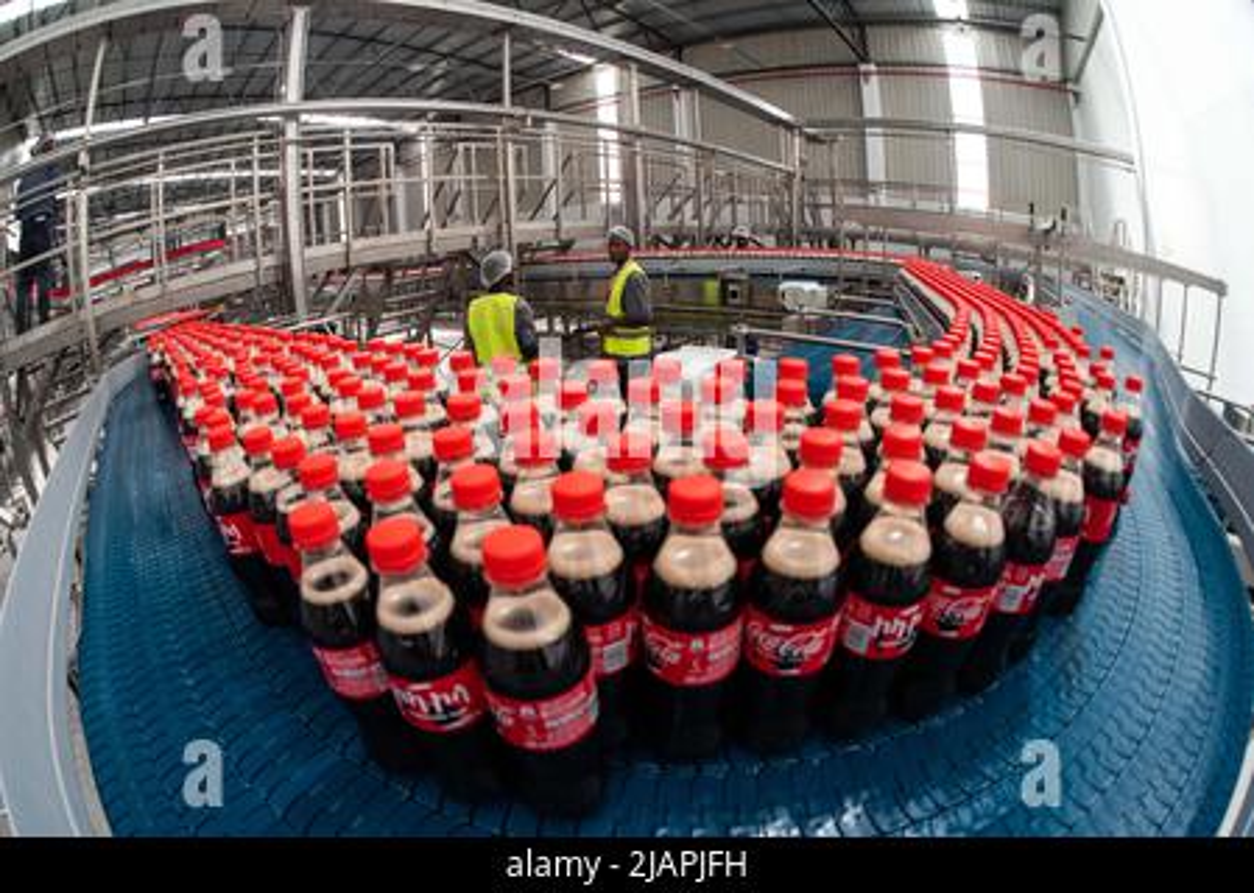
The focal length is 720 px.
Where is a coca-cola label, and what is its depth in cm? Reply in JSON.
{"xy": [548, 718], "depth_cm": 43.5}
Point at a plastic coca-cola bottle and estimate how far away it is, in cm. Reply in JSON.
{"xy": [431, 662], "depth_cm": 44.6}
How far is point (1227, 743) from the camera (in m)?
0.531
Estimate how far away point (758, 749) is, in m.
0.505
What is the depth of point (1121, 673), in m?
0.572
